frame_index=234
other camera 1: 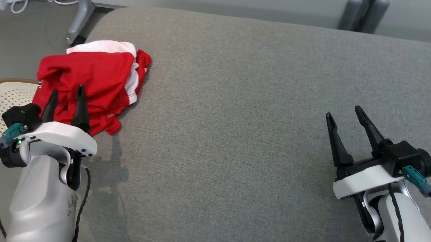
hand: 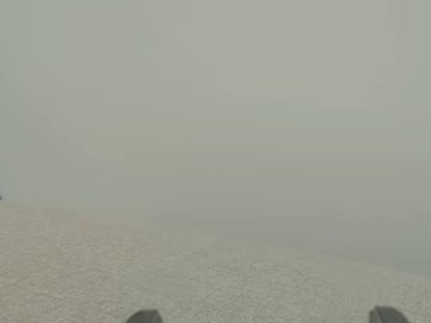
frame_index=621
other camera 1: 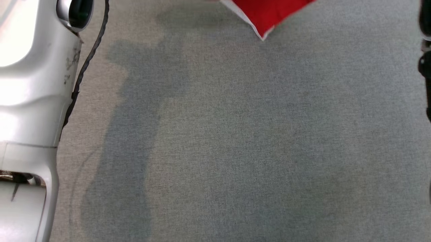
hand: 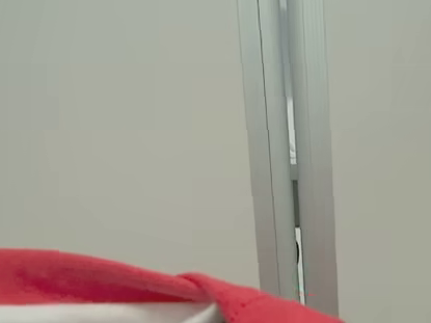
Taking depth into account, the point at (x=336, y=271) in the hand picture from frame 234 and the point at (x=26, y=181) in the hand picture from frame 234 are 30.3 inches apart.
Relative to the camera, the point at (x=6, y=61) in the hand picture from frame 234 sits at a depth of 35.5 inches.
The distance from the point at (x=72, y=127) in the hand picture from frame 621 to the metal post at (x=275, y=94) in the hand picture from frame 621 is 8.2 inches.
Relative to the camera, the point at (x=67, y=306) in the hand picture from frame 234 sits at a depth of 12.1 inches.
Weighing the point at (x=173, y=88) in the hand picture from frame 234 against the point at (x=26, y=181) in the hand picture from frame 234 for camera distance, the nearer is the point at (x=173, y=88) in the hand picture from frame 234.
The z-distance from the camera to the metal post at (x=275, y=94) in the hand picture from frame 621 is 18.6 inches.
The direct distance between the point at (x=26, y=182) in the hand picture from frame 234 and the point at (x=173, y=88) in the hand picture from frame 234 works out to 15.7 inches.
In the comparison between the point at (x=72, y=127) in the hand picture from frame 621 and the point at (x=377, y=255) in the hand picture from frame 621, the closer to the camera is the point at (x=377, y=255) in the hand picture from frame 621.
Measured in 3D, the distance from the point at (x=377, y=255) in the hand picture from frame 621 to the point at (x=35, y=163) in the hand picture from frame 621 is 14.1 inches.
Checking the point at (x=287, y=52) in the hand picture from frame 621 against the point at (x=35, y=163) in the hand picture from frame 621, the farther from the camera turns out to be the point at (x=35, y=163) in the hand picture from frame 621.
